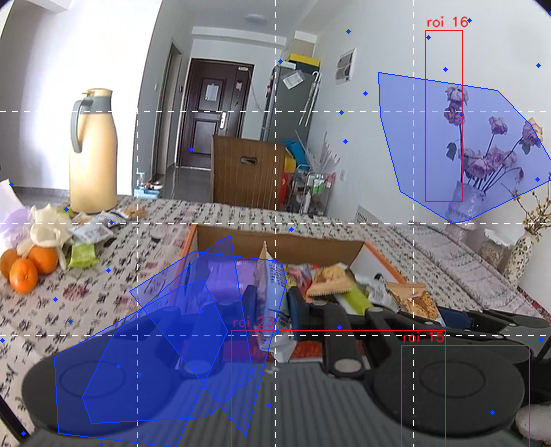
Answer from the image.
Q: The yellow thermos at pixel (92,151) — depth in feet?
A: 1.6 ft or so.
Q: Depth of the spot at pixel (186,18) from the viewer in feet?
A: Roughly 9.0 ft from the viewpoint.
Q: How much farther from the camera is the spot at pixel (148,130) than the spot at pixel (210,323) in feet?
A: Approximately 8.8 ft.
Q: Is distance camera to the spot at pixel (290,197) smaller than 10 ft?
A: Yes
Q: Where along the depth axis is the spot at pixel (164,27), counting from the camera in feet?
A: Estimated at 7.0 ft.
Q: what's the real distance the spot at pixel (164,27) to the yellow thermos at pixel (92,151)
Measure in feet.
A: roughly 9.5 ft
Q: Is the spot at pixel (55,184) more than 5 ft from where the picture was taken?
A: Yes
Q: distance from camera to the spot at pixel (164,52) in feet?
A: The depth is 8.1 ft.
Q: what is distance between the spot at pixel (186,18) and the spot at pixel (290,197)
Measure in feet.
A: The distance is about 10.8 ft.
